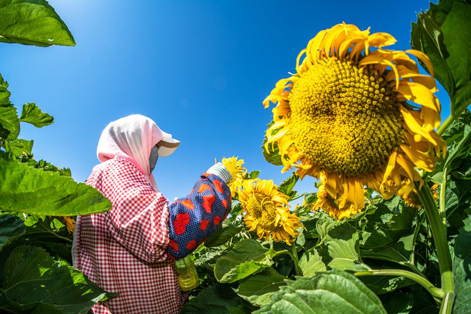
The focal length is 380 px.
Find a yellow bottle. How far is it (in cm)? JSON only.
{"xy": [187, 273], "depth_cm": 118.2}
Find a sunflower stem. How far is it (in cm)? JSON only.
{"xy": [438, 238], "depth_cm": 65.4}
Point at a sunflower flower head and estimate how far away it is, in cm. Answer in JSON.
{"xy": [356, 114], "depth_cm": 66.7}
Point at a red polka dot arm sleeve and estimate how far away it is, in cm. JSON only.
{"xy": [197, 214], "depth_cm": 111.1}
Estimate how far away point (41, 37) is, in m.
0.564
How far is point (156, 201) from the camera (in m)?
1.091
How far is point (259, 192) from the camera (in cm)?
133.0
